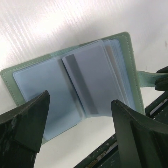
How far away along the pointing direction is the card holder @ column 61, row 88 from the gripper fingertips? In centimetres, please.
2.6 centimetres forward.
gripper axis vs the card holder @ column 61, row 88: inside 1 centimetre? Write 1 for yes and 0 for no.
0
